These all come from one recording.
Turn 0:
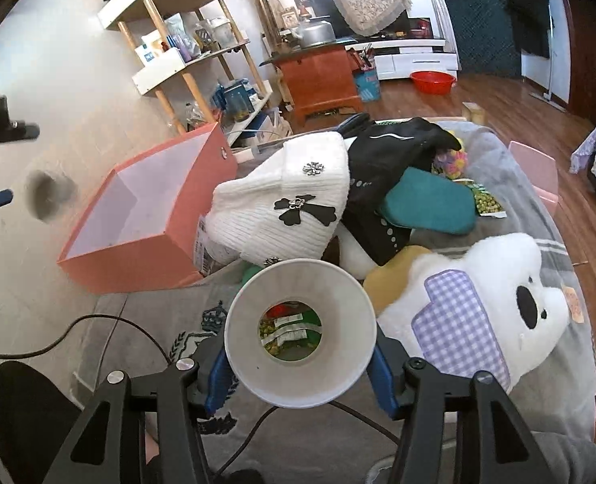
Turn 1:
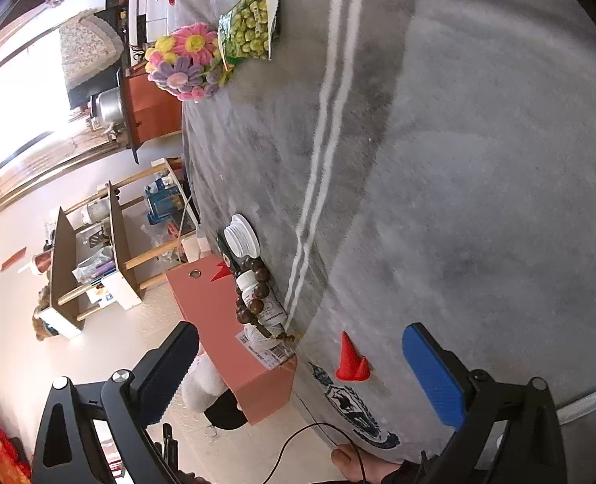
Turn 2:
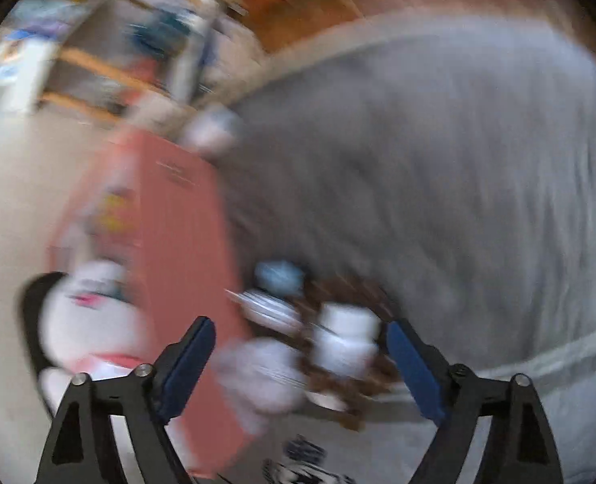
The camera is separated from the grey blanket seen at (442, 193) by 18.7 cm.
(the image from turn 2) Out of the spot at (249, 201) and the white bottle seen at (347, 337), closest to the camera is the white bottle seen at (347, 337).
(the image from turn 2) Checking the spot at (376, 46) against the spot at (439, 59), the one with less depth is the spot at (439, 59).
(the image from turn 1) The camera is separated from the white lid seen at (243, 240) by 29.1 cm.
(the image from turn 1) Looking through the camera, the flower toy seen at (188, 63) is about 14.5 cm away.
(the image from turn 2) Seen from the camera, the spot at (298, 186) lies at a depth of 25.3 cm.
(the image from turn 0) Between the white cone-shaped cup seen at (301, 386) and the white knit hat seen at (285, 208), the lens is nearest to the white cone-shaped cup.
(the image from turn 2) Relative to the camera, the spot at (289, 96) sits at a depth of 27.5 cm.
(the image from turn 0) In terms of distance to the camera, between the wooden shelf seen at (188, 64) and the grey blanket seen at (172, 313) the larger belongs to the wooden shelf.
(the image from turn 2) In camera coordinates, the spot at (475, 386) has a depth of 5.4 cm.
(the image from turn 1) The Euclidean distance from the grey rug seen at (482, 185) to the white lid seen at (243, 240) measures 25.8 cm.
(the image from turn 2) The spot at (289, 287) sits 22.7 cm from the camera.
